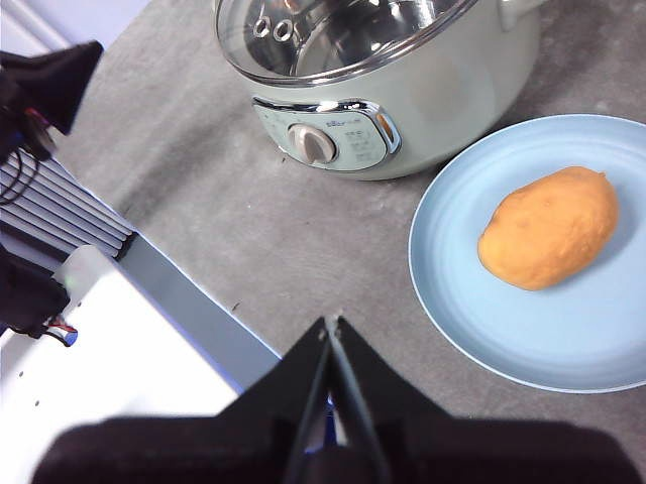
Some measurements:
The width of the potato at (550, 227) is 6 centimetres.
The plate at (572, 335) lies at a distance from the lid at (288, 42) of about 33 centimetres.
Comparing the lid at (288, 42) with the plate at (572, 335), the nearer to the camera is the plate.
